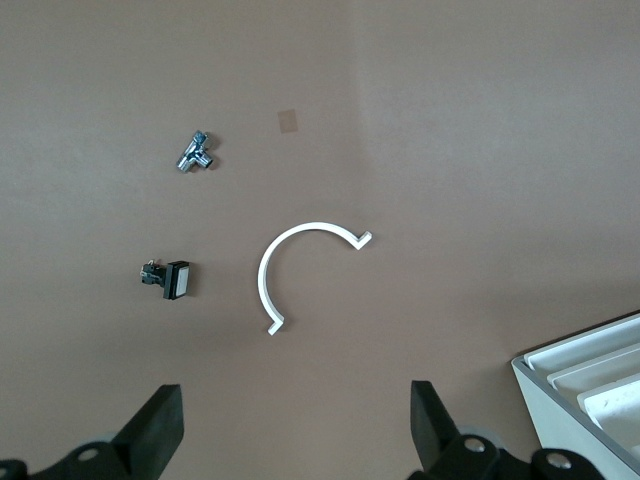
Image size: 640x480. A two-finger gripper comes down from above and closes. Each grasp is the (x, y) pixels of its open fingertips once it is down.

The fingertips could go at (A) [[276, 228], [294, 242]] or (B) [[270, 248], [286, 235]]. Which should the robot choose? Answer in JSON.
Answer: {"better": "A", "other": "too_narrow"}

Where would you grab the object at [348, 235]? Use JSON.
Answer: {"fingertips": [[270, 234], [285, 249]]}

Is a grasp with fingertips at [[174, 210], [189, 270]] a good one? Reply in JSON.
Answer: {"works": false, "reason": "finger_hits_object"}

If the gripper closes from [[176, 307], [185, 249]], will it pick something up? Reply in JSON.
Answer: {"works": true}

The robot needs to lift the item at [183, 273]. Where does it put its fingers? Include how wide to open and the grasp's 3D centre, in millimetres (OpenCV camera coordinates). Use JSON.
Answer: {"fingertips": [[170, 249], [188, 307]], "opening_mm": 86, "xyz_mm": [-203, 49, 548]}

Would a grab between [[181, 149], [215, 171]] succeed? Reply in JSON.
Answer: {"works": true}

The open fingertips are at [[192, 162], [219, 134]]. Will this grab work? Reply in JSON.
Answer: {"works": false, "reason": "finger_hits_object"}

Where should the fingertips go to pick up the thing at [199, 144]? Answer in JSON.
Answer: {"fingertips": [[183, 145], [218, 168]]}

